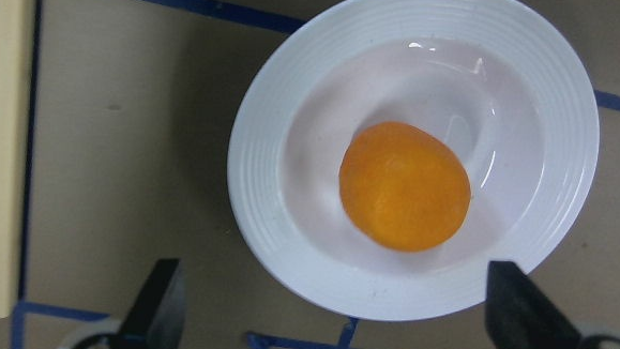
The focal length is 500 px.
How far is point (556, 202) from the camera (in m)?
0.360
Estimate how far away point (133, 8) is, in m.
0.330
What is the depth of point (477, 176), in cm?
37.4
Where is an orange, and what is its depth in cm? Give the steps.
Pixel: (404, 183)
Edges: (343, 158), (464, 219)
Span in pixels = sqrt((464 - 343)**2 + (219 - 158)**2) = 136 px
Real span ~ 8.4 cm
Depth = focal length * real span / span in pixels = 500 * 8.4 / 136 = 30.9 cm
